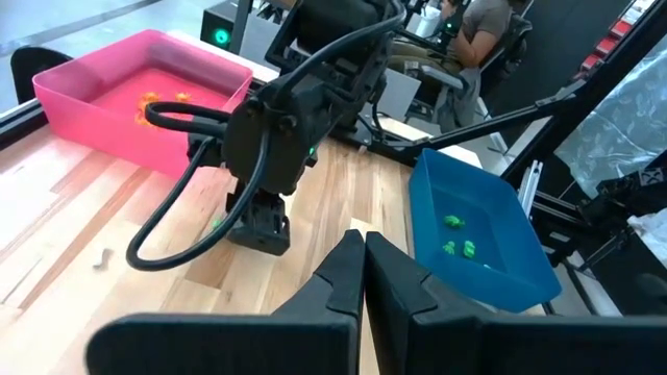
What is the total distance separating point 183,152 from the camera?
0.399m

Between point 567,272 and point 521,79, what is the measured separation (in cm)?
199.5

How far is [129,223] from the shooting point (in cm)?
35.8

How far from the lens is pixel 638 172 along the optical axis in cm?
67.6

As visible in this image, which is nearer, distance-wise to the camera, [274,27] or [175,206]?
[175,206]

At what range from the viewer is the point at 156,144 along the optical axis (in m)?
0.394

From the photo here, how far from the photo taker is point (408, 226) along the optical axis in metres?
0.534

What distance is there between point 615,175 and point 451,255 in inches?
87.77

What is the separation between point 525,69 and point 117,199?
3.776m

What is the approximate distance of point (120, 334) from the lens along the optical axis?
3.4 cm

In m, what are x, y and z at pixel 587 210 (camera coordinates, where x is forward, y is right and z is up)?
(0.740, 0.557, -0.046)

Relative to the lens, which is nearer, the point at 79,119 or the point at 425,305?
the point at 425,305

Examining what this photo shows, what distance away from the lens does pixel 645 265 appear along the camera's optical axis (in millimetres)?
1840

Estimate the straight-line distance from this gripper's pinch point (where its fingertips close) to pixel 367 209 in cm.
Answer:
41.8

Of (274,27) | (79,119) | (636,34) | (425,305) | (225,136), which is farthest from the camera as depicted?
(274,27)

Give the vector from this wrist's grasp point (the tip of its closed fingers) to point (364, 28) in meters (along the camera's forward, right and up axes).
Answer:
(0.130, 0.010, 0.134)

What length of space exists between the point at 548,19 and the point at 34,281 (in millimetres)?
4022

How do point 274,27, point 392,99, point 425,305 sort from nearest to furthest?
point 425,305
point 274,27
point 392,99

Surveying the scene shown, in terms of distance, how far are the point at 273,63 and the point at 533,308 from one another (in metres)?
0.488

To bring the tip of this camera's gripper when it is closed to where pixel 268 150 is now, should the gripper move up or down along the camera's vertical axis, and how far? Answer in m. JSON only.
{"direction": "up", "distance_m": 0.046}

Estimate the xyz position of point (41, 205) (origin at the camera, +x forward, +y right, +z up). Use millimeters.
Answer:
(336, -297, -16)

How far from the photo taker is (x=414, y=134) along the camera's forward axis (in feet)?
2.524

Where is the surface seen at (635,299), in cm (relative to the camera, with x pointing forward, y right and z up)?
(183.5, 164.6, -60.1)

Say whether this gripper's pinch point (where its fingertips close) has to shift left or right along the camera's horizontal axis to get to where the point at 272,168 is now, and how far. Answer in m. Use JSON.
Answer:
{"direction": "left", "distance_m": 0.054}

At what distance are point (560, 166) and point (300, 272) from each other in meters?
2.724

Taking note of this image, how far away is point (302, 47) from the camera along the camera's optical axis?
268 millimetres

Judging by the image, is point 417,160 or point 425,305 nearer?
point 425,305
